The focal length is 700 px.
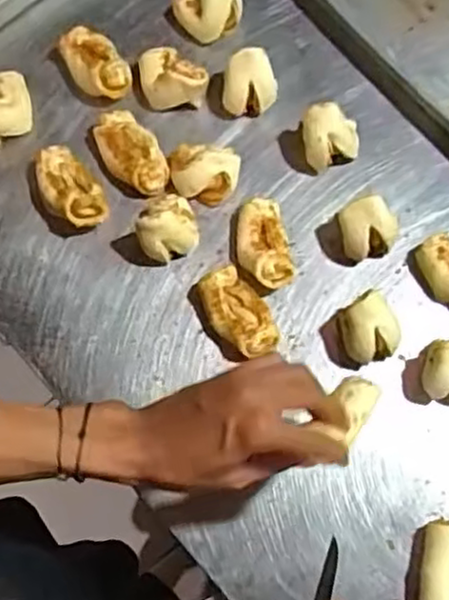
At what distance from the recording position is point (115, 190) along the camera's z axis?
716 mm

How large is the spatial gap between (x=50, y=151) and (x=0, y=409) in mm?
322

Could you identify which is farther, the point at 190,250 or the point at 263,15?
the point at 263,15

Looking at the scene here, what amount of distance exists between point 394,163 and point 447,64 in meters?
0.122

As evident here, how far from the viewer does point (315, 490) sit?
23.54 inches

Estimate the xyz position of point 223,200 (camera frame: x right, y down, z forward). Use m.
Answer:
(-0.001, -0.091, 0.702)

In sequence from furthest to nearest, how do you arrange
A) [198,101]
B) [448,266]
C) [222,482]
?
[198,101]
[448,266]
[222,482]

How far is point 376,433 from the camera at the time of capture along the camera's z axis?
24.22 inches

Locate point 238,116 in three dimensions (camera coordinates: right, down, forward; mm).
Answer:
(14, -174, 729)

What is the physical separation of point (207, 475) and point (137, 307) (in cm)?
25.0

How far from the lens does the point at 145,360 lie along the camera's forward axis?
650 millimetres

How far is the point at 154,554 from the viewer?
4.281 ft

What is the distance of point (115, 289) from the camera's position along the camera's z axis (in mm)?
674

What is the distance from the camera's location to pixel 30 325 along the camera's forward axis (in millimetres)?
666

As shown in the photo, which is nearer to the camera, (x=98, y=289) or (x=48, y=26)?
(x=98, y=289)

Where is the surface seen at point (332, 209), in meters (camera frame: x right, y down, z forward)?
(0.105, -0.084, 0.699)

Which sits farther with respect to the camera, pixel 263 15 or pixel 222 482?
pixel 263 15

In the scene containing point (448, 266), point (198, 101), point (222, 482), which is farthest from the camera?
point (198, 101)

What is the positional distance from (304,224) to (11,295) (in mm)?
285

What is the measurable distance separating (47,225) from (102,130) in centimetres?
10.4

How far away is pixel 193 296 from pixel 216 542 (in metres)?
0.226

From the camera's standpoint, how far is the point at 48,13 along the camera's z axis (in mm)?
792

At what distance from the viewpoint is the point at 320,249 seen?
2.252 ft
